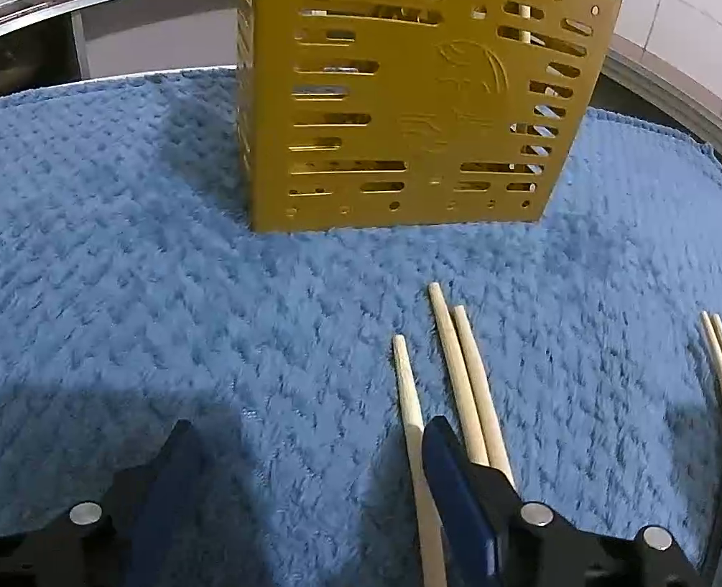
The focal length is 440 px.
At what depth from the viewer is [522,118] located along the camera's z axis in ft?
0.566

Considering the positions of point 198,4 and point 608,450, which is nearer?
point 608,450

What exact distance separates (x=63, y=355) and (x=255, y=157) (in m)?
0.099

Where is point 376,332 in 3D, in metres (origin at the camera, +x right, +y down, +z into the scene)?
(0.005, 0.014, 0.157)

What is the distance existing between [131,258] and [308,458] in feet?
0.350

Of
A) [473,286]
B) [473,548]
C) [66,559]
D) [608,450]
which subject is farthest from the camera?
[473,286]

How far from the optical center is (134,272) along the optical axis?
0.514ft

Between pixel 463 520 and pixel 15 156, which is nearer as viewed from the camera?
pixel 463 520

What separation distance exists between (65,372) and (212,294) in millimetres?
60

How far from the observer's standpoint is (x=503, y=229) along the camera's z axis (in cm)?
21.4

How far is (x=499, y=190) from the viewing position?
0.201 meters

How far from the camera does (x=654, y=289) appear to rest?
208 mm

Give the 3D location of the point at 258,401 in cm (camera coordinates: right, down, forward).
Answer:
(-3.1, 3.3, 13.1)

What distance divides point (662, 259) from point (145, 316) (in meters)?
0.280

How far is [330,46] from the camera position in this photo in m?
0.130

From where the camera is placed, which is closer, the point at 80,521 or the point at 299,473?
the point at 80,521

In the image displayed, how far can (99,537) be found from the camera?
6.2 centimetres

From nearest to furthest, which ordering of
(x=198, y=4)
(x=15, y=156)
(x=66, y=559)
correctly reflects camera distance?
(x=66, y=559), (x=15, y=156), (x=198, y=4)

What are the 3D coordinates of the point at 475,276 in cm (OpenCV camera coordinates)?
(4.9, -0.7, 18.6)

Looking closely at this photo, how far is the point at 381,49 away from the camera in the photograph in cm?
13.6

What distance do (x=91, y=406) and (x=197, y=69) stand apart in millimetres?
273

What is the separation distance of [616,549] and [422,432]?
0.240 feet

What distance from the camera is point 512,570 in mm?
65
